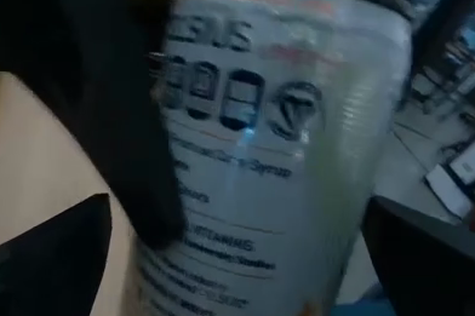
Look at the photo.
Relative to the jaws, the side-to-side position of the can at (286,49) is 0.5 centimeters to the right.
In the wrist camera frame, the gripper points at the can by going up.
